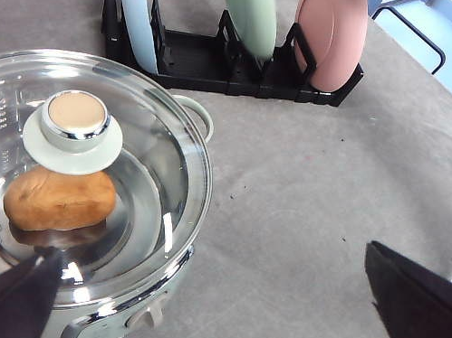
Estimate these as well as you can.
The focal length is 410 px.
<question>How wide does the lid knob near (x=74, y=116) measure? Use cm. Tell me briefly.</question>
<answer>The width of the lid knob near (x=74, y=116) is 6.0 cm.</answer>
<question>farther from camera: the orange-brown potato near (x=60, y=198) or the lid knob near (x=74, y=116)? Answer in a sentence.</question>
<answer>Of the two, the orange-brown potato near (x=60, y=198) and the lid knob near (x=74, y=116), the farther is the orange-brown potato.</answer>
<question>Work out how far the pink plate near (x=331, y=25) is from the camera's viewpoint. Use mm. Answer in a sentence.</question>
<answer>From where the picture was taken, the pink plate near (x=331, y=25) is about 596 mm away.</answer>
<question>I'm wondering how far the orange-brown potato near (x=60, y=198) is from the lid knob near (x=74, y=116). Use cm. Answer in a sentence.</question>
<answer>The distance of the lid knob near (x=74, y=116) from the orange-brown potato near (x=60, y=198) is about 9.7 cm.</answer>
